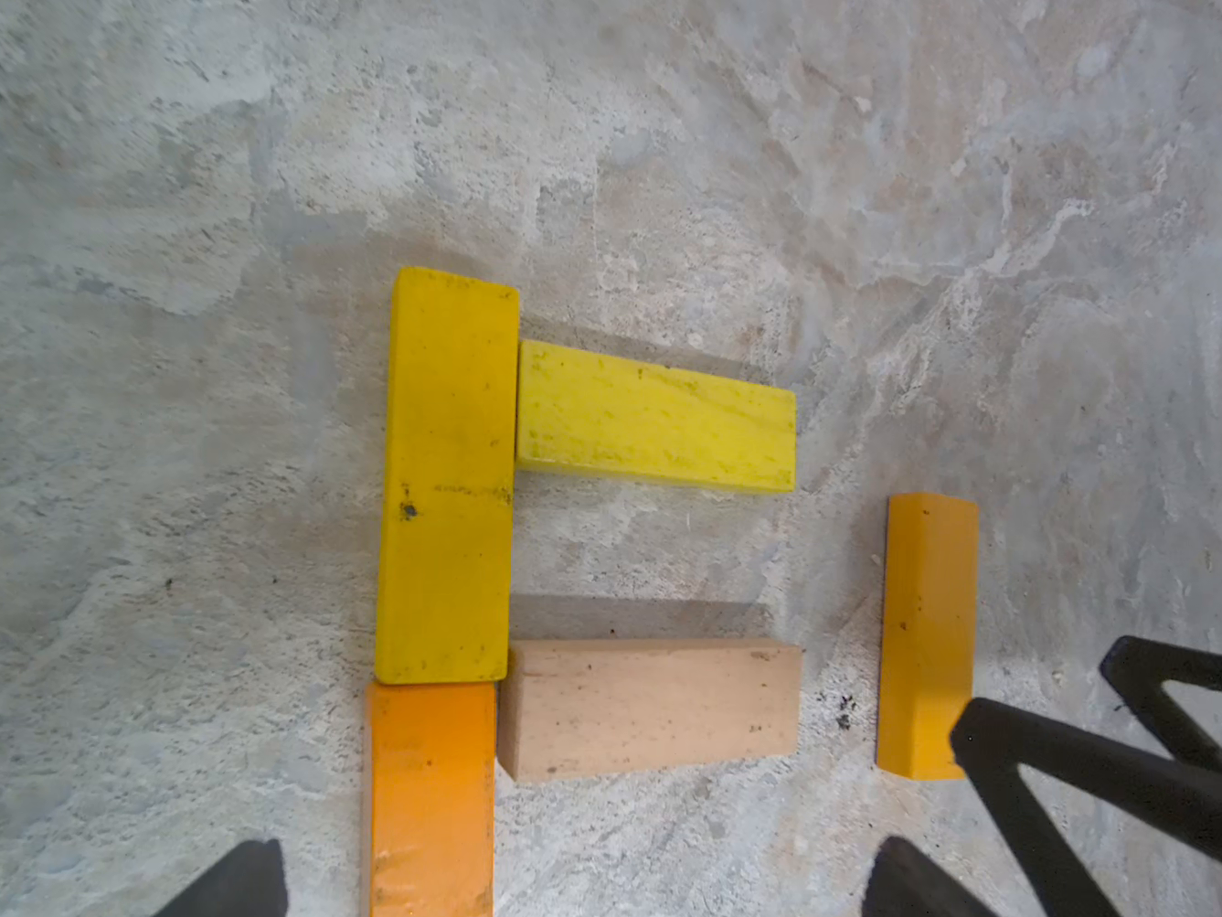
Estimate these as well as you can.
From the image, the width of the yellow side bar at x=930, y=527 is estimated at 3 centimeters.
Of the orange bar at x=430, y=726 and the yellow side bar at x=930, y=527, the more distant from the viewpoint is the yellow side bar.
From the orange bar at x=430, y=726 to the yellow side bar at x=930, y=527 it is 17 centimeters.
